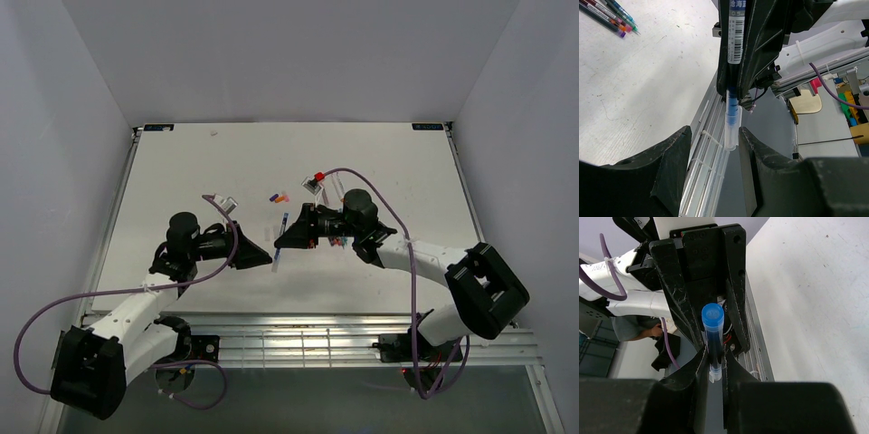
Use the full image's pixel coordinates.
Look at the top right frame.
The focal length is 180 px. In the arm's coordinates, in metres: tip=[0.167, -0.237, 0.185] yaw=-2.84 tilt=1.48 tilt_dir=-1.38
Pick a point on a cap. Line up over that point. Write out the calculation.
Cap: at (731, 128)
Going straight down, the gripper lands at: (620, 162)
Error right in the image ≈ 0.014 m
Error up in the image ≈ 0.003 m
Image right, in the arm's axes = (cos(yaw), sin(yaw)) = (cos(-2.84), sin(-2.84)) = (-0.955, -0.297)
Image up, in the arm's axes = (-sin(yaw), cos(yaw)) = (0.297, -0.955)
Move = error right × image right + error up × image up = 0.014 × (-0.955, -0.297) + 0.003 × (0.297, -0.955) = (-0.012, -0.007) m
New position = tip + move = (0.167, -0.237) + (-0.012, -0.007) = (0.155, -0.244) m
Length of the move = √((-0.012)² + (-0.007)²) = 0.014 m
Lined up to begin with (within 0.02 m)? 0.014 < 0.02, so yes
